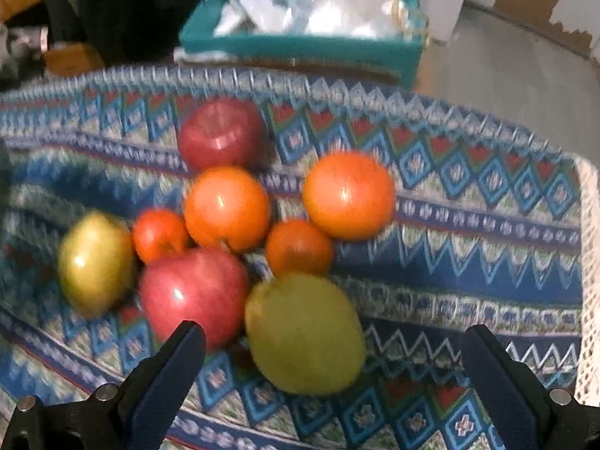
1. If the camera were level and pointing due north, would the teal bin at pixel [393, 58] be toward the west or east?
east
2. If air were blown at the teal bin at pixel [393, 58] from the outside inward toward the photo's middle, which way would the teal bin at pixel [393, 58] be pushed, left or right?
left
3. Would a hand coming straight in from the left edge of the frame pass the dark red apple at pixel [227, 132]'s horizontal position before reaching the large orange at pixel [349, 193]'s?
yes
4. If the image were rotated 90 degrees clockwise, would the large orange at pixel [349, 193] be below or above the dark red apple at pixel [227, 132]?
below
